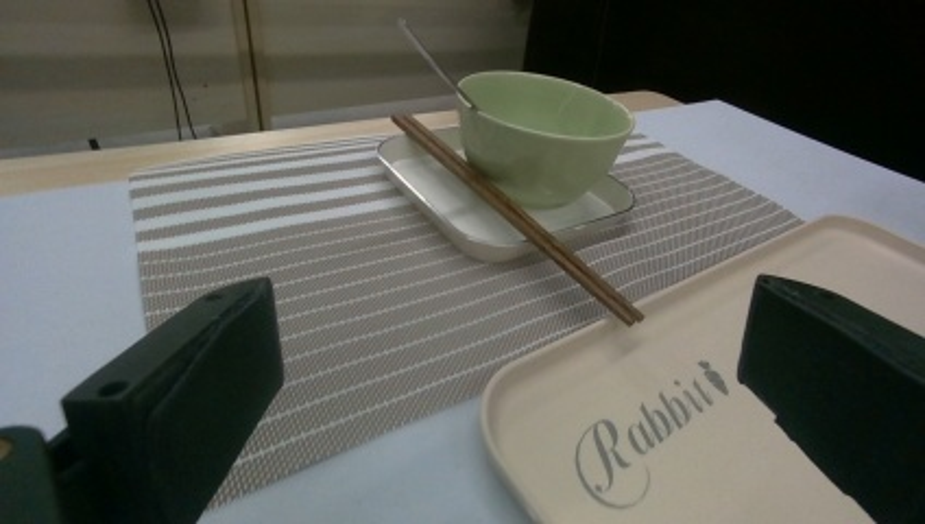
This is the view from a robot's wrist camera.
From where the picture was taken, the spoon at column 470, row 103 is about 284 millimetres away.
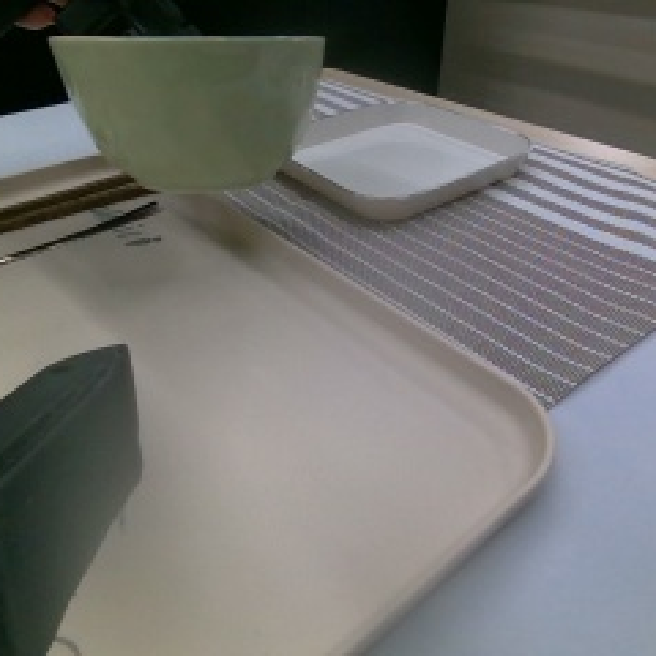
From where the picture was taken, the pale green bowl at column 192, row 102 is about 243 millimetres away.
